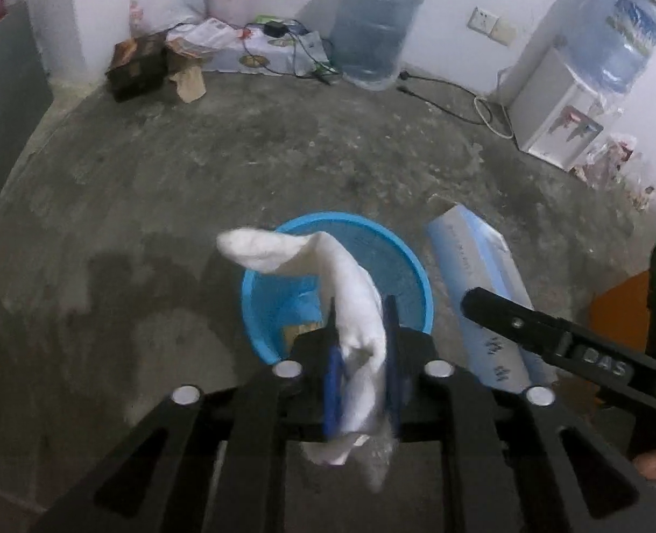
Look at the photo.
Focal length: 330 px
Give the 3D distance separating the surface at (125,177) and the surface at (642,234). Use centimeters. 190.7 centimeters
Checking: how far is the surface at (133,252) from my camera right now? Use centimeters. 60.5 centimeters
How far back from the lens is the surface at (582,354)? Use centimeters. 10.7 centimeters
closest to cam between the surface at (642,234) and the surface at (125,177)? the surface at (125,177)
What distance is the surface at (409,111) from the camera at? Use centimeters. 93.6 centimeters
